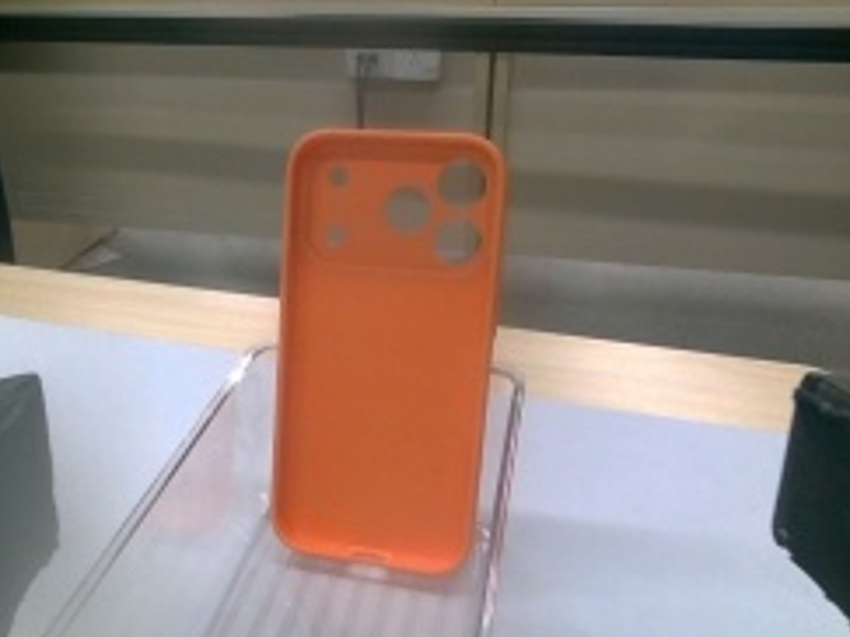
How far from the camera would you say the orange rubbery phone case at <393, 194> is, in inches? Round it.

I'd estimate 10 in.

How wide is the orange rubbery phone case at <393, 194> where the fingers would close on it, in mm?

Around 74 mm across.

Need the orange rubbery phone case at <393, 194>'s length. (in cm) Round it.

I make the orange rubbery phone case at <393, 194> about 15 cm.

